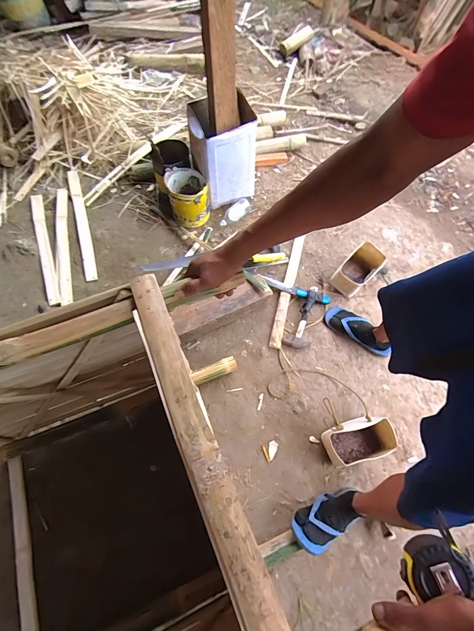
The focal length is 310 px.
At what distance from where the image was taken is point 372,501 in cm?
76.6

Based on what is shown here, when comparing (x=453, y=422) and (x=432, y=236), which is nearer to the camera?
(x=453, y=422)

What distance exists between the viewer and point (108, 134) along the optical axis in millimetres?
1491

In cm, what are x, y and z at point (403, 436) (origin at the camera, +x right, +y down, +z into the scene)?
(56.6, 41.4, 104.9)

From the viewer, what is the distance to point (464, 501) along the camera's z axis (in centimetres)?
49.6

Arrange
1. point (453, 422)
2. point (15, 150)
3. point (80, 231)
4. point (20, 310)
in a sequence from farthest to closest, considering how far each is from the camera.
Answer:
point (15, 150)
point (80, 231)
point (20, 310)
point (453, 422)

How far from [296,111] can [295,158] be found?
45.2cm

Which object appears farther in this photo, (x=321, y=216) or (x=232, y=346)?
(x=232, y=346)

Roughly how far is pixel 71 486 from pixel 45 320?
0.73 metres

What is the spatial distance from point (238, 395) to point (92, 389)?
0.47 meters

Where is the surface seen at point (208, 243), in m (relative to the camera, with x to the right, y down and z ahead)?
(-0.123, -0.314, 1.335)

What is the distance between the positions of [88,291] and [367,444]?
1.17 metres

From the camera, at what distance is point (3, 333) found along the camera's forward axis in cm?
49.2

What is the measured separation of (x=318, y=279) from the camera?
127.6cm

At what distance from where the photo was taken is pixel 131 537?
3.113 feet

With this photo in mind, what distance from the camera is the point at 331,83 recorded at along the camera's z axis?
209.3 cm

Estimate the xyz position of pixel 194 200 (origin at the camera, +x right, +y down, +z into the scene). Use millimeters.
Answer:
(-173, -464, 1243)

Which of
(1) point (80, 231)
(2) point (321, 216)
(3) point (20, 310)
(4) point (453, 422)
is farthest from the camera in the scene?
(1) point (80, 231)

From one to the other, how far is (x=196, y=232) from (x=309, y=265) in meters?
0.52

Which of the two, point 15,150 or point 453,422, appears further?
point 15,150

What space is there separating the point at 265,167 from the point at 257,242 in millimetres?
1297

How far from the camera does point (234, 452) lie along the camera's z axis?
1.00 meters

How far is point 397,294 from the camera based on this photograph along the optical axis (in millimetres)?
729
